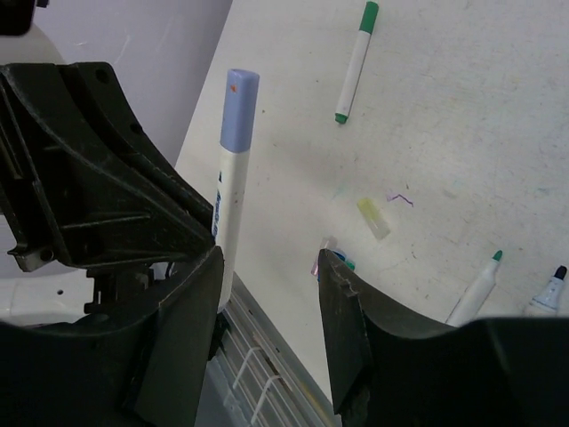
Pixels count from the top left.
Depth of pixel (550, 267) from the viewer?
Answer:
It's about 0.206 meters away.
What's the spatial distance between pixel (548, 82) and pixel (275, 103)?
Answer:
0.313 meters
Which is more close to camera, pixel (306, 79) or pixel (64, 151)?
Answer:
Pixel (64, 151), it seems.
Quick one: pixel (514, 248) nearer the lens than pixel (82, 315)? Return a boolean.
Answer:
true
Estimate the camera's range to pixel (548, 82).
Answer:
The camera is 0.223 meters from pixel (548, 82).
